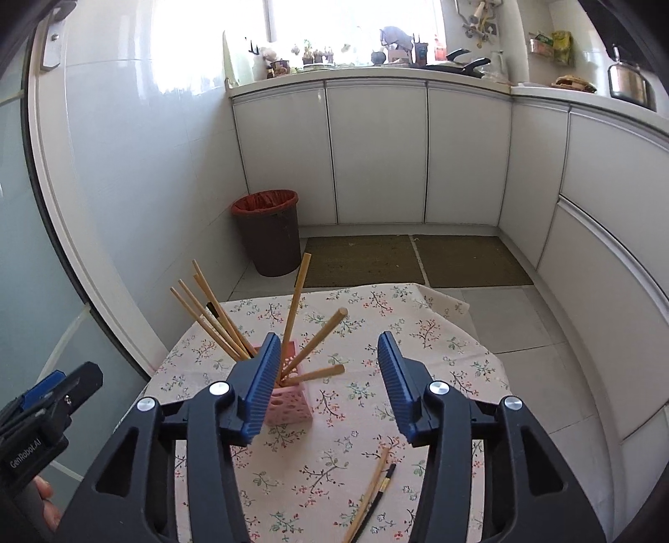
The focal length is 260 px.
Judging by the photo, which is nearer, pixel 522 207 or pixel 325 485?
pixel 325 485

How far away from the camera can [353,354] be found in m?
0.401

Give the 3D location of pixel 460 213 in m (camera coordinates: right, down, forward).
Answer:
(0.614, -0.295, 1.080)

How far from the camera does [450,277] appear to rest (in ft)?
3.072

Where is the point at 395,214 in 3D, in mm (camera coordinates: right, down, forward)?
(295, -283, 1126)

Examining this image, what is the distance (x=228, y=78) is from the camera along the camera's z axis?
2.547 ft

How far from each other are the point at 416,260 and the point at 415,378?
1.024 meters

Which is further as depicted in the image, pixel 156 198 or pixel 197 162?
pixel 197 162

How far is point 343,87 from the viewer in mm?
802

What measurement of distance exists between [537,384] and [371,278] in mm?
711

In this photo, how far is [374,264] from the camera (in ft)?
3.452

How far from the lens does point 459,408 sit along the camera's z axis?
0.214ft

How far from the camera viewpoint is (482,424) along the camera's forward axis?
0.202ft

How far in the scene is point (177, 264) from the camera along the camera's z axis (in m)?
0.657

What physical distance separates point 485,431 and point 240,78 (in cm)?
128.7

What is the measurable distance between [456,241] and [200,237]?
110.1 centimetres

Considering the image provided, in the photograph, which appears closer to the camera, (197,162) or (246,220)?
(197,162)
